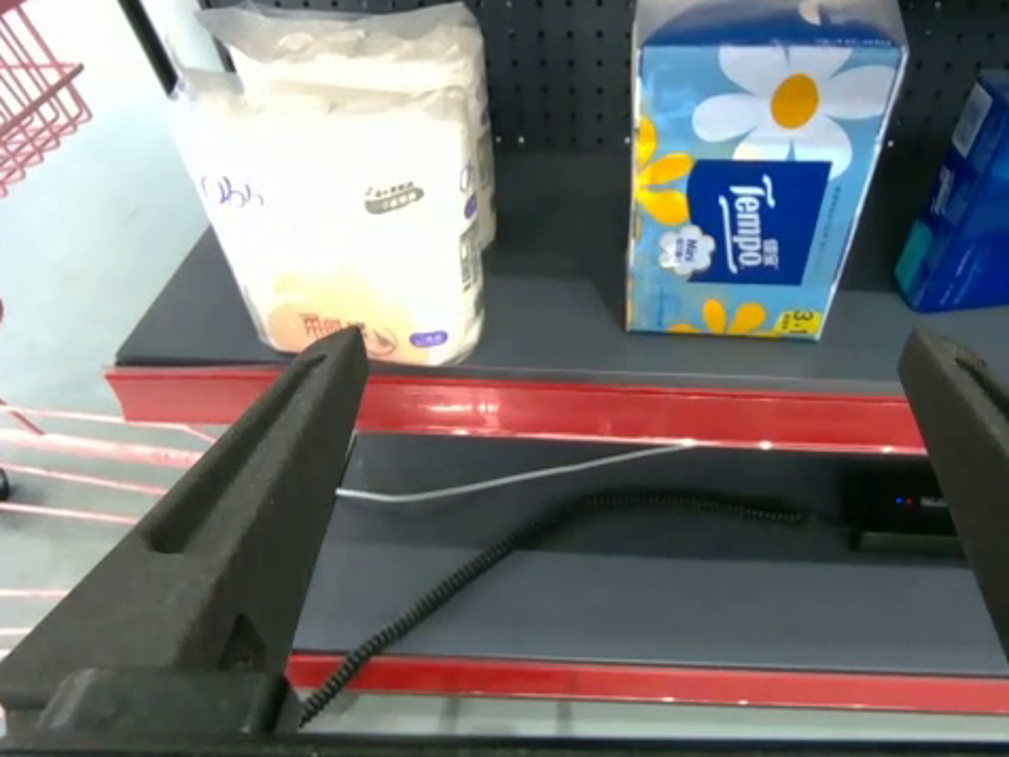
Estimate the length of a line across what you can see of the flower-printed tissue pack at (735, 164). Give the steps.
Actual size ≈ 13.1 cm
Edges: (635, 162), (874, 167)
Size in the image = √((874 - 635)² + (167 - 162)²) = 239 px
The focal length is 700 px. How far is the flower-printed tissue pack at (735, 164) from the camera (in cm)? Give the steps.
Distance from the camera = focal length × actual size / size in the image = 700 × 13.1 / 239 = 38.4 cm
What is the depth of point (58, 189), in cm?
146.9
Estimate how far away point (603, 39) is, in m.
0.569
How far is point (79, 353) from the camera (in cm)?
116.7
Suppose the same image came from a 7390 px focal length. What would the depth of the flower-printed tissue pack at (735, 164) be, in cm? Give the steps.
Distance from the camera = focal length × actual size / size in the image = 7390 × 13.1 / 239 = 405.1 cm
